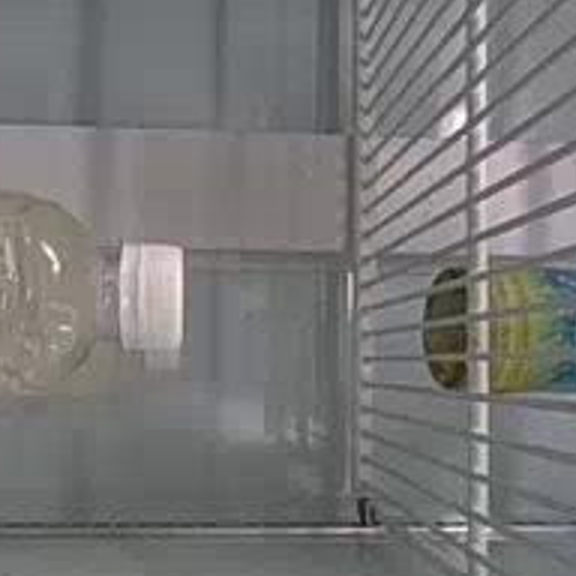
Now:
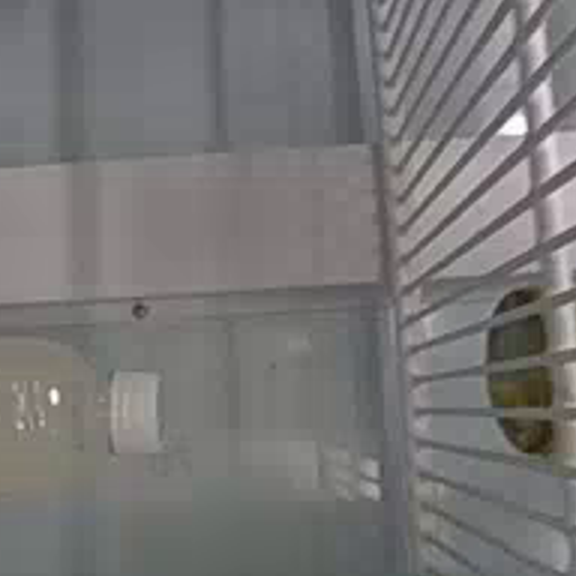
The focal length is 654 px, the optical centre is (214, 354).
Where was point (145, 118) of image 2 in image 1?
[156, 92]
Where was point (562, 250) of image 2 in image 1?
[485, 243]
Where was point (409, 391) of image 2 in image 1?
[360, 342]
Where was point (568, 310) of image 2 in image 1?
[483, 285]
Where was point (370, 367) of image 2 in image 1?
[329, 322]
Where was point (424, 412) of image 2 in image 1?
[370, 359]
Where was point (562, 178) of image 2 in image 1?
[488, 192]
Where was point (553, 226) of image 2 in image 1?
[479, 225]
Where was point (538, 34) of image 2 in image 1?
[483, 83]
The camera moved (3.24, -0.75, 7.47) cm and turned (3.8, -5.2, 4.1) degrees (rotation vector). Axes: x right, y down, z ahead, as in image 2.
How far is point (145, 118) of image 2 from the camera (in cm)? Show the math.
Same point in image 1: (156, 92)
Lens distortion: small
Without the rotation = (156, 92) rotated by (-3.8, 5.2, -4.1) degrees = (200, 145)
Disparity in x = 200 − 145 = 55 px
Pixels from centre = 200 − 214 = -14 px
Depth = (focal length × move right − pixels from centre × move ahead) / disparity = (654 × 3.24 − (-14) × 7.47) / 55 = (2118.96 − (-104.58)) / 55 = 2223.54 / 55 = 40.4 cm
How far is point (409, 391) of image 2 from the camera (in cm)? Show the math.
Same point in image 1: (360, 342)
Lens distortion: small
Without the rotation = (360, 342) rotated by (-3.8, 5.2, -4.1) degrees = (424, 373)
Disparity in y = 373 − 391 = -18 px
Pixels from centre = 373 − 354 = 19 px
Depth = (focal length × move down − pixels from centre × move ahead) / disparity = (654 × (-0.75) − 19 × 7.47) / (-18) = (-490.5 − 141.93) / (-18) = -632.43 / (-18) = 35.1 cm
